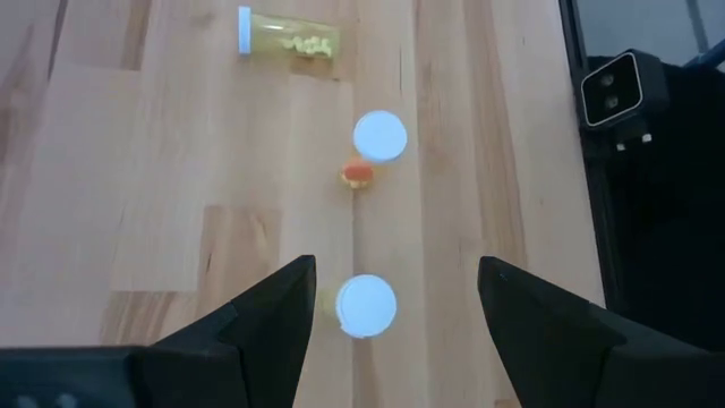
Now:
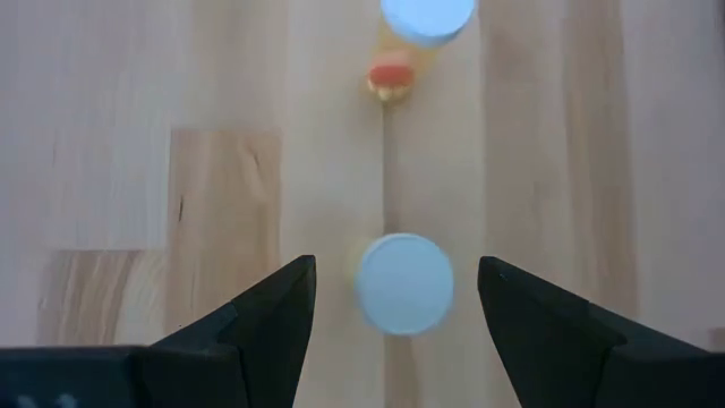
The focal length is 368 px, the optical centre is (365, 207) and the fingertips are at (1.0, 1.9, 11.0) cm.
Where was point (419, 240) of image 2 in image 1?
[378, 279]
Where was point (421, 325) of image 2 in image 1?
[379, 329]
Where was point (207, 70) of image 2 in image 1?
[232, 166]
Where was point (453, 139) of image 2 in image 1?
[401, 215]
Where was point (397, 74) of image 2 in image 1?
[362, 172]
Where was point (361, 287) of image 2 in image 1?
[337, 312]
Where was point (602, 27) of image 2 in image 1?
[500, 145]
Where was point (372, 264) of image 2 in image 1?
[346, 293]
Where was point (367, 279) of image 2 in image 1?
[344, 299]
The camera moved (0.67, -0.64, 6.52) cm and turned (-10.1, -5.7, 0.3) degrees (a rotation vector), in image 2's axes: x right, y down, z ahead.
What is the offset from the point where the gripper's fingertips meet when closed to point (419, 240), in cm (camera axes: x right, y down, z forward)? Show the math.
Same point in image 1: (378, 279)
Lens distortion: small
Corrected for the turn = (378, 279) rotated by (10.1, 5.7, -0.3) degrees = (415, 213)
Parallax in y = 213 - 240 = -27 px
Pixels from centre = 213 - 207 = 6 px
Depth = (focal length * move down - pixels from centre * move ahead) / parallax = (368 * (-0.64) - 6 * 6.52) / (-27) = (-235.52 - 39.12) / (-27) = -274.64 / (-27) = 10.2 cm
Right of the camera = (x - centre x) * depth / focal length = (419 - 365) * 10.2 / 368 = 1.5 cm
Down from the camera = (y - centre y) * depth / focal length = (240 - 207) * 10.2 / 368 = 0.9 cm
Offset = (right, down, depth) - fingertips = (1.5, 0.9, 10.2) - (1.0, 1.9, 11.0) = (0.5, -1.0, -0.8) cm
Between the fingers? maybe
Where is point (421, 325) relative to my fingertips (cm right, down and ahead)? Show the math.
Same point in image 1: (379, 329)
Lens distortion: small
Corrected for the turn = (379, 329) rotated by (10.1, 5.7, -0.3) degrees = (415, 261)
Parallax in y = 261 - 325 = -64 px
Pixels from centre = 261 - 207 = 54 px
Depth = (focal length * move down - pixels from centre * move ahead) / parallax = (368 * (-0.64) - 54 * 6.52) / (-64) = (-235.52 - 352.08) / (-64) = -587.6 / (-64) = 9.2 cm
Right of the camera = (x - centre x) * depth / focal length = (421 - 365) * 9.2 / 368 = 1.4 cm
Down from the camera = (y - centre y) * depth / focal length = (325 - 207) * 9.2 / 368 = 2.9 cm
Offset = (right, down, depth) - fingertips = (1.4, 2.9, 9.2) - (1.0, 1.9, 11.0) = (0.4, 1.0, -1.8) cm
Between the fingers? yes
